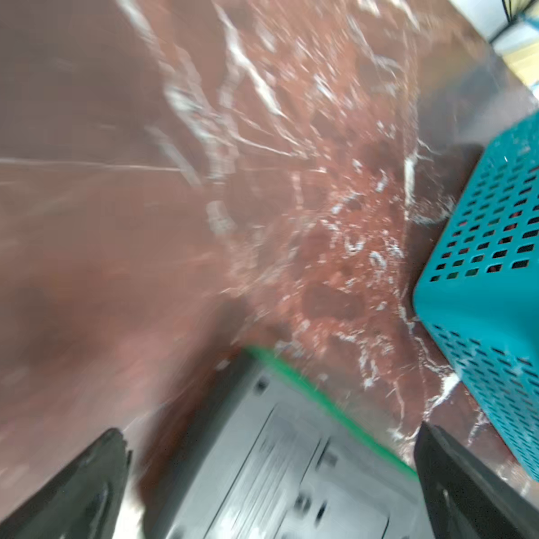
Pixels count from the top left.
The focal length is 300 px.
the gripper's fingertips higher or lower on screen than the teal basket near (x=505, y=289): lower
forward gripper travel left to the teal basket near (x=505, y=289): 7.6 centimetres
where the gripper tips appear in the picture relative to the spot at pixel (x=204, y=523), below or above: above
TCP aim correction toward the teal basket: 12.4 centimetres right, then 0.6 centimetres up
